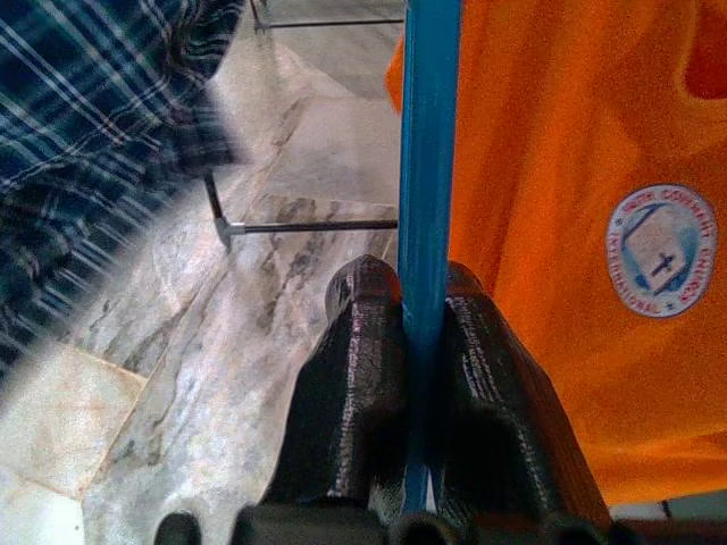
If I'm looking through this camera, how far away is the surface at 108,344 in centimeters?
82.8
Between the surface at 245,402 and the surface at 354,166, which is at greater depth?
surface at 354,166
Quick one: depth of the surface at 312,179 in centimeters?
99.0
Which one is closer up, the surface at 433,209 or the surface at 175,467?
surface at 433,209
